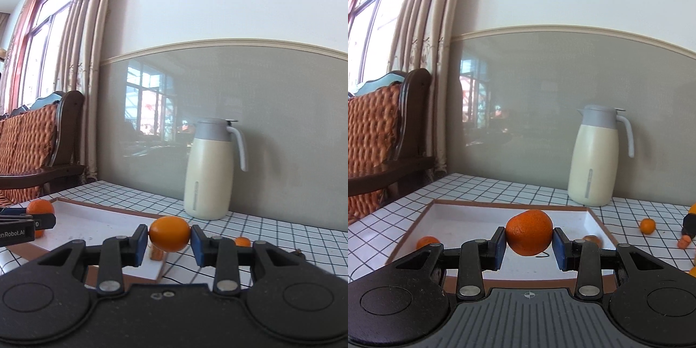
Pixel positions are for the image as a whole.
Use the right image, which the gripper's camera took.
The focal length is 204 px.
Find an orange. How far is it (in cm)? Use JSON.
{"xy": [529, 232], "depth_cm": 13.4}
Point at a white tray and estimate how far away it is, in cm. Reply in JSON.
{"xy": [464, 221], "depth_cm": 40.4}
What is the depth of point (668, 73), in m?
0.498
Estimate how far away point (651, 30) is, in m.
0.471
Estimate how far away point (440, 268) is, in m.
0.081
